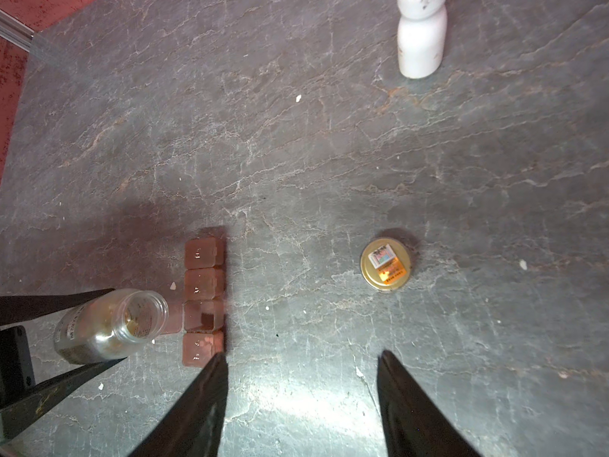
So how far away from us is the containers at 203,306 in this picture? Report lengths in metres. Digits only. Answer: 0.249
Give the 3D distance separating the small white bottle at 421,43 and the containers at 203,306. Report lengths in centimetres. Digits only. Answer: 27.7
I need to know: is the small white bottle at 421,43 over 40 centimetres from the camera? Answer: no
